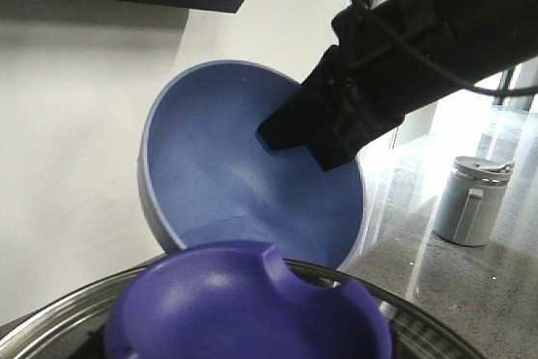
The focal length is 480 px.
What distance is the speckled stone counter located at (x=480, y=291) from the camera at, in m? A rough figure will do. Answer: Roughly 0.64m
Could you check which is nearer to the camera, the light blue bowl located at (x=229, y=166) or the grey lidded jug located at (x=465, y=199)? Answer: The light blue bowl
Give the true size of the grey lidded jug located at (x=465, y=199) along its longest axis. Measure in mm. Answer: Roughly 143mm
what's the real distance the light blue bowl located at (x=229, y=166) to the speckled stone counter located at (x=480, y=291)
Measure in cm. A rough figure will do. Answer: Roughly 46cm
